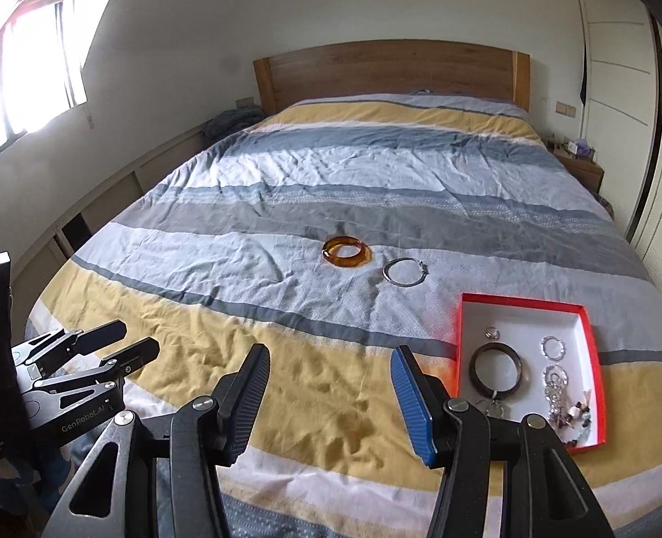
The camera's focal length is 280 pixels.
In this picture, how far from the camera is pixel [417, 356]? 31.9 cm
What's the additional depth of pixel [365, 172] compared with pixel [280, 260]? 27.0 cm
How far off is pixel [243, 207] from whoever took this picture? 67.7 cm
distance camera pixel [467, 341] 32.0 cm
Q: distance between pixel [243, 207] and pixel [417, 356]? 55.4 cm
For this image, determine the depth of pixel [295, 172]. 82.7 cm
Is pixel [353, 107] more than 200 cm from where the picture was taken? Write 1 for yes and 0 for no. 0
